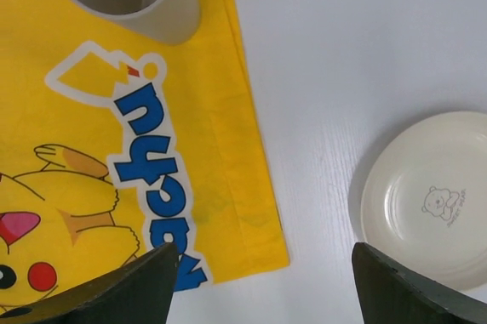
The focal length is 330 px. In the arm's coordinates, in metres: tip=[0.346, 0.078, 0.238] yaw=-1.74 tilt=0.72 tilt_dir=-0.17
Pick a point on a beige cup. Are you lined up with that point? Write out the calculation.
Beige cup: at (165, 18)
Spot straight below the gripper: (266, 189)
Gap right in the picture ≈ -0.075 m
Gap up in the picture ≈ 0.139 m
Picture right, in the arm's axes = (cos(yaw), sin(yaw)) = (cos(-1.74), sin(-1.74)) = (-0.168, -0.986)
Picture up, in the arm's axes = (-sin(yaw), cos(yaw)) = (0.986, -0.168)
Move = gap right · picture right + gap up · picture up = -0.075 · (-0.168, -0.986) + 0.139 · (0.986, -0.168) = (0.150, 0.051) m
Target = tip + move = (0.346, 0.078) + (0.150, 0.051) = (0.496, 0.129) m
Distance to move = √(0.150² + 0.051²) = 0.158 m
Lined up (within 0.02 m)? 0.158 ≥ 0.02, so no
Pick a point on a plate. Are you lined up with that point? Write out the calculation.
Plate: at (453, 201)
Spot straight below the gripper: (266, 189)
Gap right in the picture ≈ 0.209 m
Gap up in the picture ≈ -0.012 m
Picture right, in the arm's axes = (cos(yaw), sin(yaw)) = (cos(-1.74), sin(-1.74)) = (-0.168, -0.986)
Picture up, in the arm's axes = (-sin(yaw), cos(yaw)) = (0.986, -0.168)
Move = gap right · picture right + gap up · picture up = 0.209 · (-0.168, -0.986) + (-0.012) · (0.986, -0.168) = (-0.047, -0.204) m
Target = tip + move = (0.346, 0.078) + (-0.047, -0.204) = (0.299, -0.126) m
Distance to move = √((-0.047)² + (-0.204)²) = 0.209 m
Lined up (within 0.02 m)? 0.209 ≥ 0.02, so no
